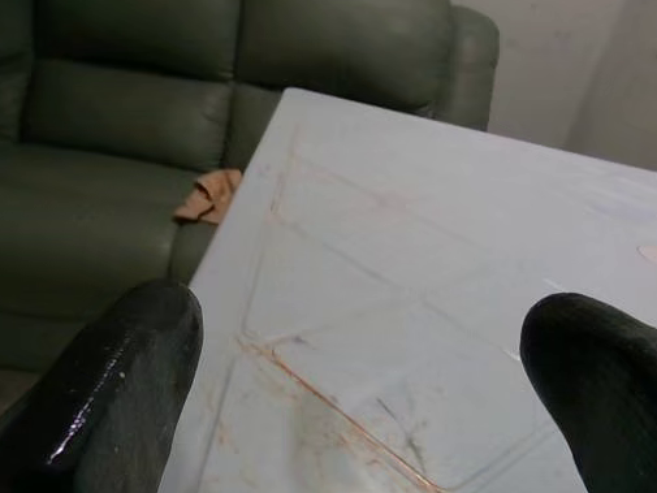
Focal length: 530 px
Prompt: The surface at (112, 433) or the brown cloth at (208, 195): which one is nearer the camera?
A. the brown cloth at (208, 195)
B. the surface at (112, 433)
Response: B. the surface at (112, 433)

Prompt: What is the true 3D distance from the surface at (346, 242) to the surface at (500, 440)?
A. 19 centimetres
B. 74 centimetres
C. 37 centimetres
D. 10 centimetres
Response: A. 19 centimetres

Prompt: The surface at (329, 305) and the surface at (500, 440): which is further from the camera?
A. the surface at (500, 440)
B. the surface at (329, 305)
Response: B. the surface at (329, 305)

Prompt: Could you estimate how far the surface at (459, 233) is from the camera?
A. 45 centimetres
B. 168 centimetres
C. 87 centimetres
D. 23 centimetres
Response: A. 45 centimetres

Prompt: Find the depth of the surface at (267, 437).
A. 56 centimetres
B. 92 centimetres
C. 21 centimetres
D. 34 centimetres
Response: C. 21 centimetres

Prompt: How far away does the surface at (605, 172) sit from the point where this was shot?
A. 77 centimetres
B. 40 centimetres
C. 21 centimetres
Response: A. 77 centimetres

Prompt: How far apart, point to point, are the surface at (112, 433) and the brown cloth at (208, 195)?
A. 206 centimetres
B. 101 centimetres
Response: B. 101 centimetres

